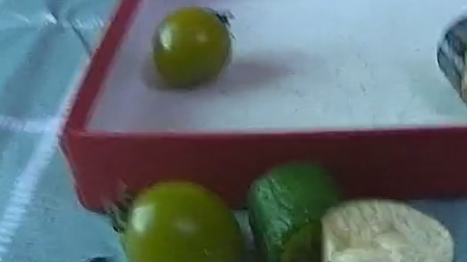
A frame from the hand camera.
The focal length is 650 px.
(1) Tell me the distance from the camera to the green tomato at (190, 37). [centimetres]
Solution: 27.2
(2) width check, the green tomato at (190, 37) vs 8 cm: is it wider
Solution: no
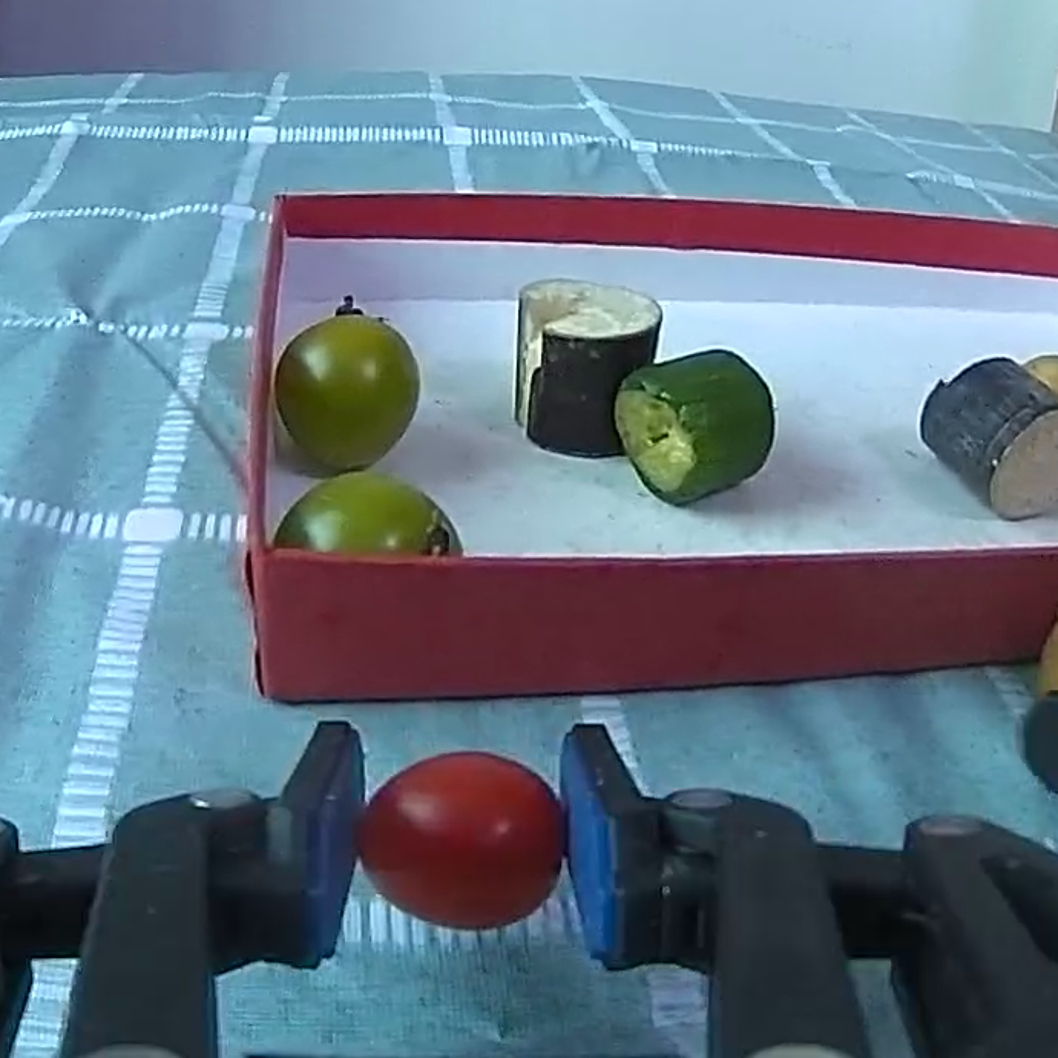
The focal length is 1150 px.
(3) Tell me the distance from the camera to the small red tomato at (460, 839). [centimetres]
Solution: 13.3
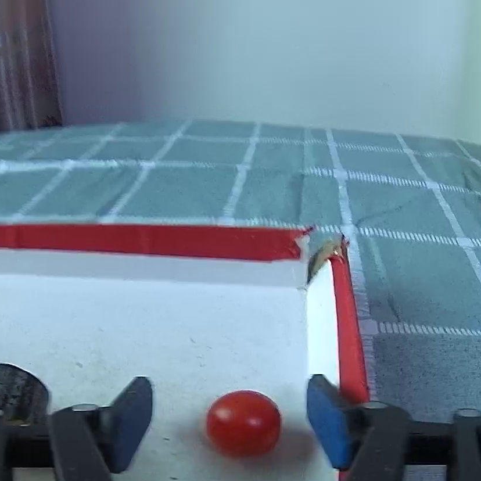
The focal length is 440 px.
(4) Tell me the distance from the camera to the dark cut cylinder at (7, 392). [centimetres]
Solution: 13.5
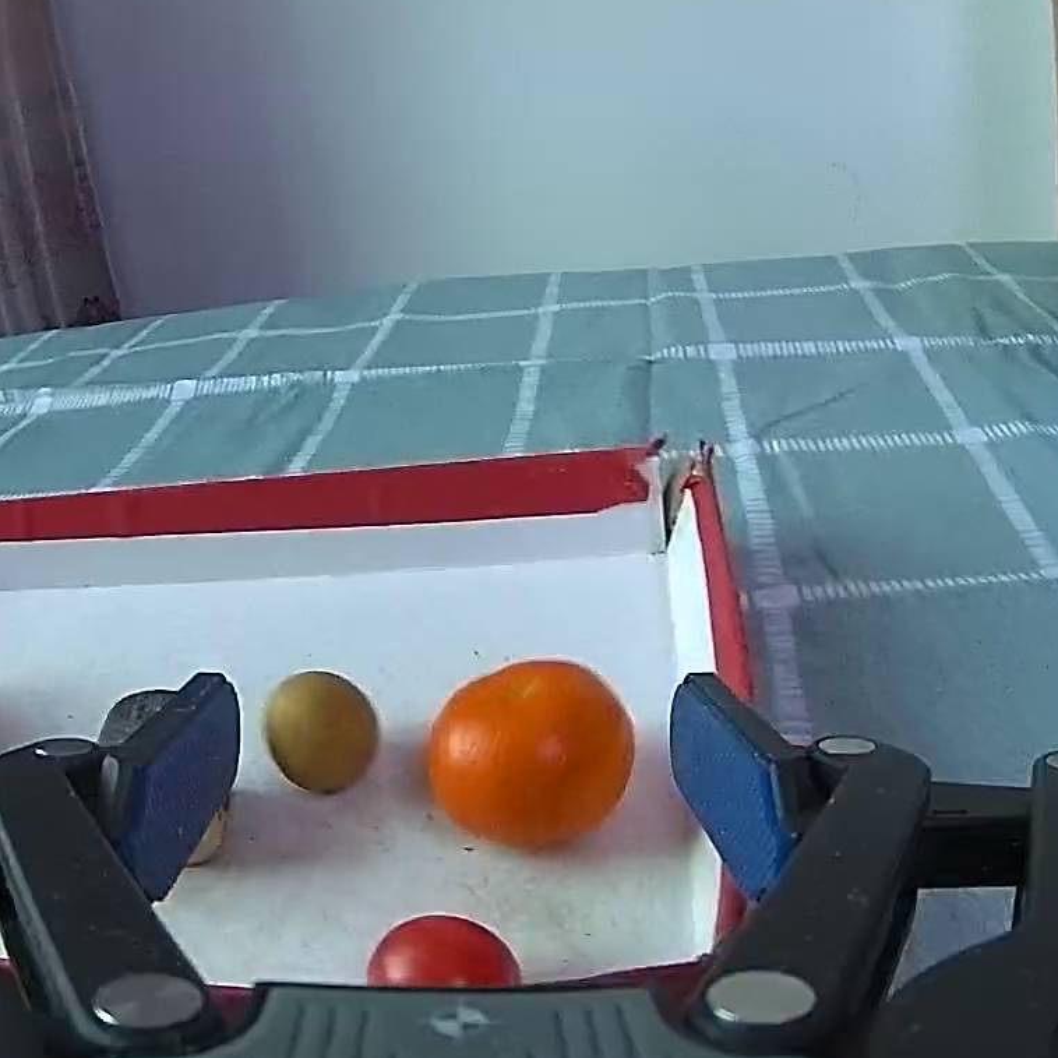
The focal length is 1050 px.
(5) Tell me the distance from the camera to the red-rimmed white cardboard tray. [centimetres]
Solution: 32.8
